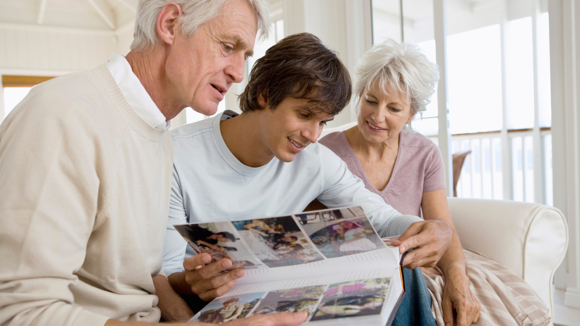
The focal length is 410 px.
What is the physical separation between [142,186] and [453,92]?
3.93 metres

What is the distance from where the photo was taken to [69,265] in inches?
24.3

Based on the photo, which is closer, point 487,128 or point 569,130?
point 569,130

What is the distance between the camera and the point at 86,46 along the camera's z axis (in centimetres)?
729

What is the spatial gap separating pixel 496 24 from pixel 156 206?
13.8 ft

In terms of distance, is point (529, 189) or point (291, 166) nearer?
point (291, 166)

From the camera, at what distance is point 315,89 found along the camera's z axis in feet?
3.62

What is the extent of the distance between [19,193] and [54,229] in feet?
0.22

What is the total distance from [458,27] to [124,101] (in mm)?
4257

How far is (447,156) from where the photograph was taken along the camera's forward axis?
2738 mm

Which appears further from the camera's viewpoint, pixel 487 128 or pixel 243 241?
pixel 487 128

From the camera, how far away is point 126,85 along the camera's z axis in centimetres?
77

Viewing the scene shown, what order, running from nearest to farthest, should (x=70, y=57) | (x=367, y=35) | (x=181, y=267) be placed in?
(x=181, y=267)
(x=367, y=35)
(x=70, y=57)

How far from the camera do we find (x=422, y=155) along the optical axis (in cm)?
167

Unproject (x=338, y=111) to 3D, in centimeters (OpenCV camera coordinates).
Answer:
(14, -15, 118)

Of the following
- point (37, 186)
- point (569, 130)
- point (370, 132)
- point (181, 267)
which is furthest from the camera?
point (569, 130)

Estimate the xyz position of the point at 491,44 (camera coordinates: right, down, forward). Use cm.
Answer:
(201, -118, 412)

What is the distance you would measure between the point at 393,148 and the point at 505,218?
20.4 inches

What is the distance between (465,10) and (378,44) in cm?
296

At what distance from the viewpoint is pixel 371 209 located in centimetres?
129

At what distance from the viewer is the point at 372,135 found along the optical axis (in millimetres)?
1628

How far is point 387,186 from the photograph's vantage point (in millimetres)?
1626

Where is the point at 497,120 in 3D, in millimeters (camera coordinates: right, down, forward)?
(2082, -423, 4156)
